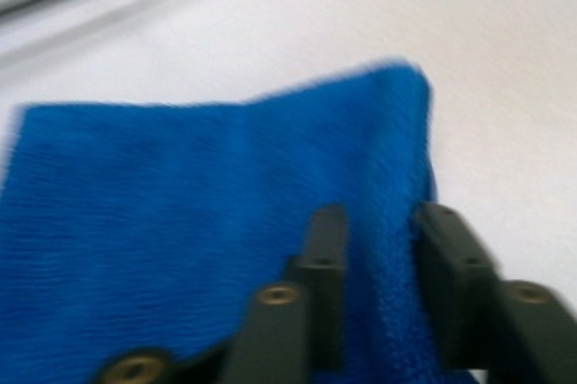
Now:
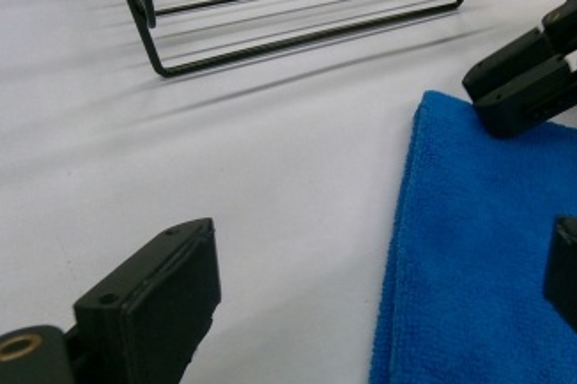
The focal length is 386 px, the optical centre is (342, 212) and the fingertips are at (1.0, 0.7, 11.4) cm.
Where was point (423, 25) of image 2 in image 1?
[84, 3]
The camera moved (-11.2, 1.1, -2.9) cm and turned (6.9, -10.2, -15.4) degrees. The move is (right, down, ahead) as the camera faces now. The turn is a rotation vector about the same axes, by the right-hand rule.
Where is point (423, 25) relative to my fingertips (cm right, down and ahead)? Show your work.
Same point in image 1: (84, 3)
Lens distortion: small
Corrected for the turn = (84, 3) rotated by (-6.9, 10.2, 15.4) degrees = (233, 30)
Parallax in x = 233 - 423 = -190 px
Pixels from centre = 233 - 342 = -109 px
Depth = (focal length * move right - pixels from centre * move ahead) / parallax = (386 * (-11.2) - (-109) * (-2.9)) / (-190) = (-4323.2 - 316.1) / (-190) = -4639.3 / (-190) = 24.4 cm
Right of the camera = (x - centre x) * depth / focal length = (423 - 342) * 24.4 / 386 = 5.1 cm
Down from the camera = (y - centre y) * depth / focal length = (25 - 212) * 24.4 / 386 = -11.8 cm
From the fingertips = (right, down, depth) - fingertips = (5.1, -11.8, 24.4) - (1.0, 0.7, 11.4) = (4.1, -12.5, 13.0) cm
Would closing now pinch that exact spot? no
